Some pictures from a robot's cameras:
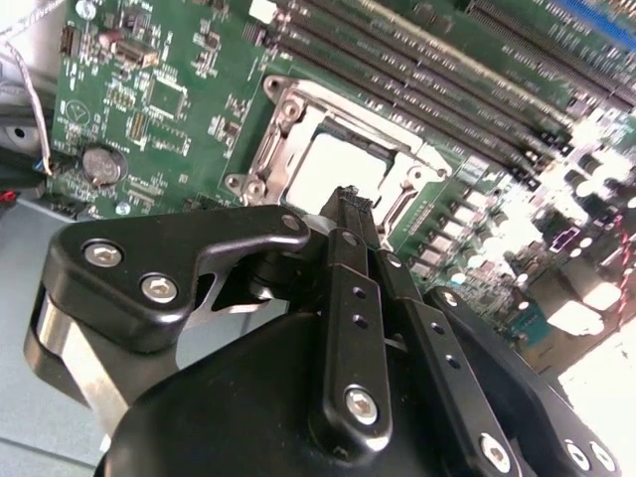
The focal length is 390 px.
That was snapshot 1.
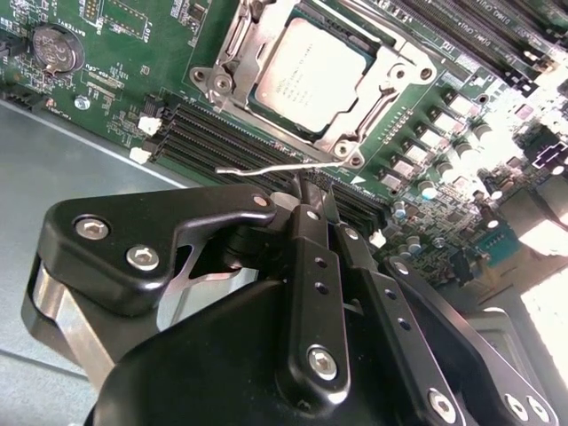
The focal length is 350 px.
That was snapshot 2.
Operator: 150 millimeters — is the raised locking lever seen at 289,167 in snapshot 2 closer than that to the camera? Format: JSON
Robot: {"estimate": false}
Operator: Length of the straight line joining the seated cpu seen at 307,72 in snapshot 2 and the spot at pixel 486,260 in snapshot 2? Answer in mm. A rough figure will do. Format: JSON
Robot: {"estimate_mm": 167}
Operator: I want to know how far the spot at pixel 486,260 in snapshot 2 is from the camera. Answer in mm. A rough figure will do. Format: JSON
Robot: {"estimate_mm": 225}
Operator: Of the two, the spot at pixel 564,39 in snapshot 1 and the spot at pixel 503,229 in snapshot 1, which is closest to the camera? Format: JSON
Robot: {"estimate": "spot at pixel 564,39 in snapshot 1"}
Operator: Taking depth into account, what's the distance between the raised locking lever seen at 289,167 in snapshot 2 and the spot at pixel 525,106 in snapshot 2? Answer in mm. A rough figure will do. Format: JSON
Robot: {"estimate_mm": 121}
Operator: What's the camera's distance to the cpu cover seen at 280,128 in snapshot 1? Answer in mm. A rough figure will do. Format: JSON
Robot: {"estimate_mm": 191}
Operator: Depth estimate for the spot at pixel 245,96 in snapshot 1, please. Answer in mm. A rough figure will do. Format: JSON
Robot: {"estimate_mm": 188}
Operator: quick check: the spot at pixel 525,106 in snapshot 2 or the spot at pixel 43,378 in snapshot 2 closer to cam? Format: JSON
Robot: {"estimate": "spot at pixel 43,378 in snapshot 2"}
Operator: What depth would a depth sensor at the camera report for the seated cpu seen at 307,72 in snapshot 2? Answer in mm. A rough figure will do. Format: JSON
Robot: {"estimate_mm": 161}
